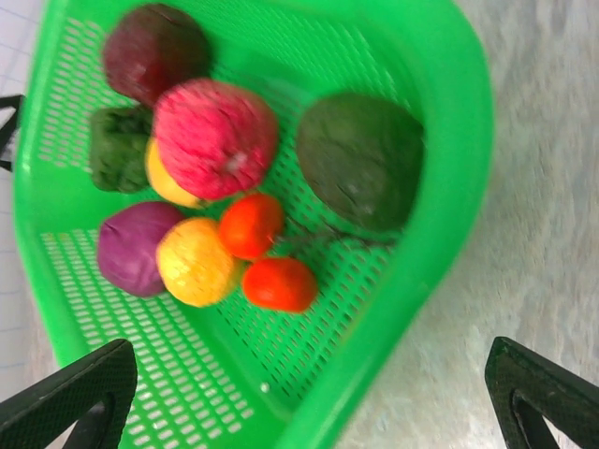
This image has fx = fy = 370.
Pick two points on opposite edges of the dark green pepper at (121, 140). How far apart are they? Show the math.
Real size ≈ 7.4 cm
Edges: (121, 108), (121, 191)
Size in pixels = 191 − 108 = 83 px
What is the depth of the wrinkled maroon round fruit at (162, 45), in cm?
27.9
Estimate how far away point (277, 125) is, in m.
0.231
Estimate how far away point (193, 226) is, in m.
0.234
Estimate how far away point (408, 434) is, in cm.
18.9
